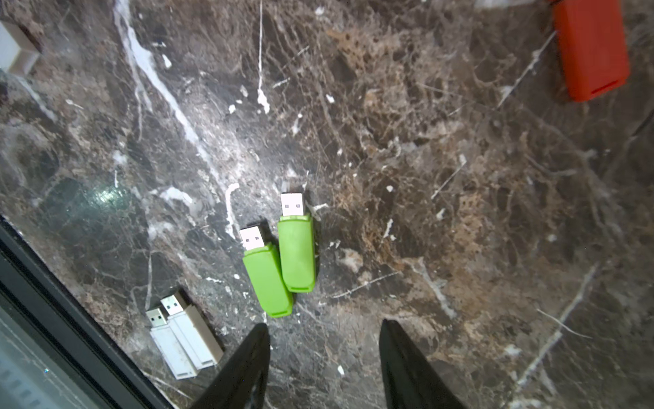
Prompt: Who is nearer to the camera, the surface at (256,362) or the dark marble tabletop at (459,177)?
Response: That's the surface at (256,362).

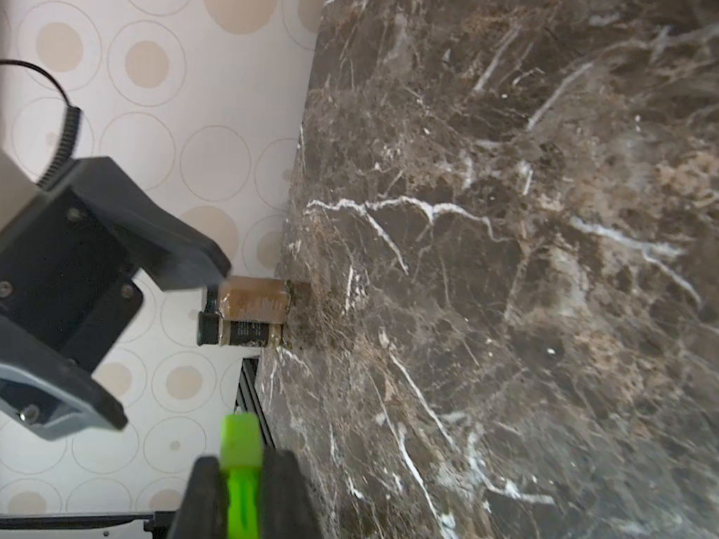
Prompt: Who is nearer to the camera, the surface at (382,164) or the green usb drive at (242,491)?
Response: That's the green usb drive at (242,491).

